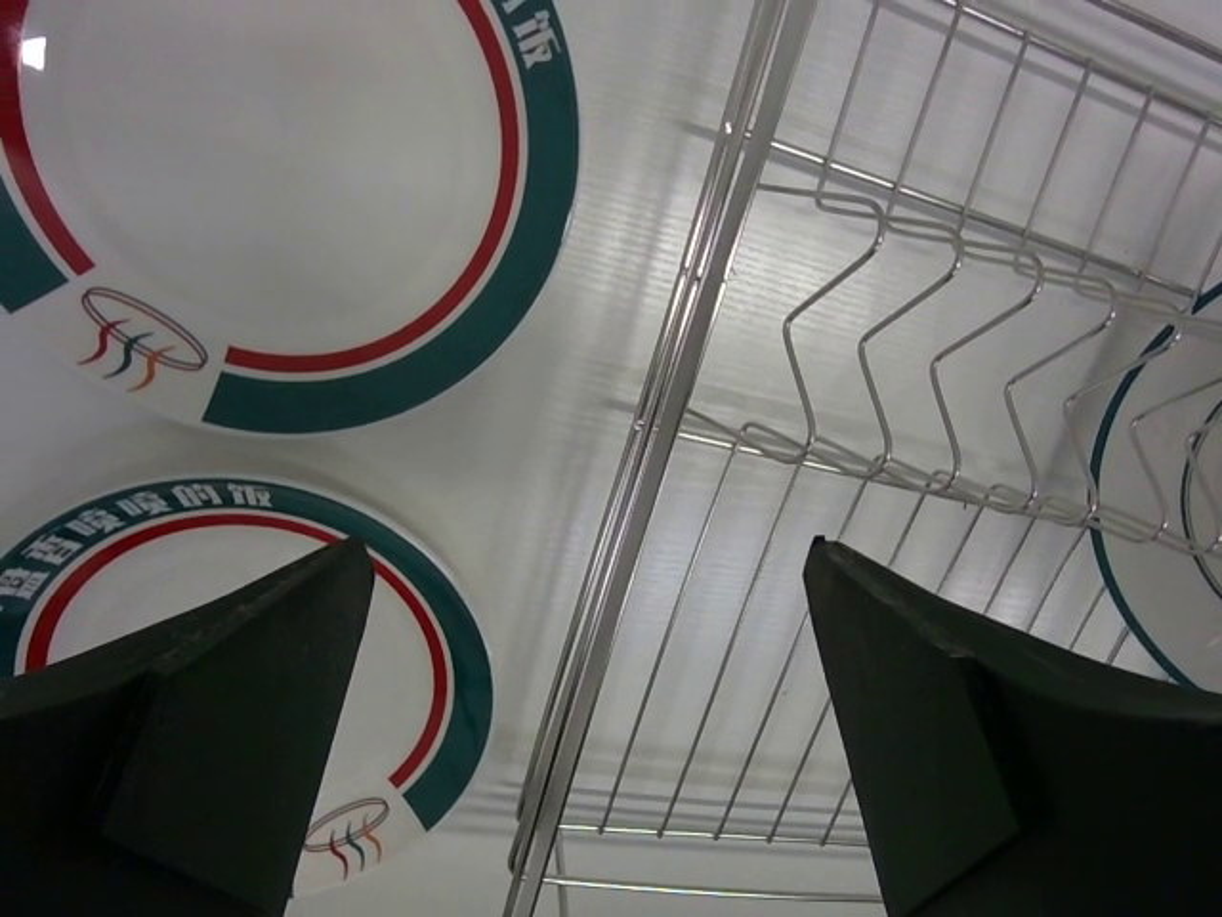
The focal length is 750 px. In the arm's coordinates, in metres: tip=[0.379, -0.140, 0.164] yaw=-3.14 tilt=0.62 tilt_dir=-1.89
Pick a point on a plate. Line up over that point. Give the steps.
Plate: at (281, 214)
Where the gripper would land: (513, 398)
Offset right in the picture ≈ -0.077 m
Offset up in the picture ≈ 0.069 m
Picture right, in the arm's axes = (cos(yaw), sin(yaw)) = (cos(-3.14), sin(-3.14)) = (-1.000, -0.002)
Picture up, in the arm's axes = (-sin(yaw), cos(yaw)) = (0.002, -1.000)
Move = offset right × picture right + offset up × picture up = -0.077 × (-1.000, -0.002) + 0.069 × (0.002, -1.000) = (0.077, -0.069) m
New position = tip + move = (0.379, -0.140) + (0.077, -0.069) = (0.456, -0.209) m
Length of the move = √(0.077² + (-0.069)²) = 0.103 m
Lined up to begin with (within 0.02 m)? 0.103 ≥ 0.02, so no
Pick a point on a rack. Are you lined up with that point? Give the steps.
Rack: at (913, 319)
Where the gripper would land: (513, 398)
Offset right in the picture ≈ 0.168 m
Offset up in the picture ≈ 0.027 m
Picture right, in the arm's axes = (cos(yaw), sin(yaw)) = (cos(-3.14), sin(-3.14)) = (-1.000, -0.002)
Picture up, in the arm's axes = (-sin(yaw), cos(yaw)) = (0.002, -1.000)
Move = offset right × picture right + offset up × picture up = 0.168 × (-1.000, -0.002) + 0.027 × (0.002, -1.000) = (-0.168, -0.027) m
New position = tip + move = (0.379, -0.140) + (-0.168, -0.027) = (0.211, -0.167) m
Length of the move = √((-0.168)² + (-0.027)²) = 0.170 m
Lined up (within 0.02 m)? 0.170 ≥ 0.02, so no
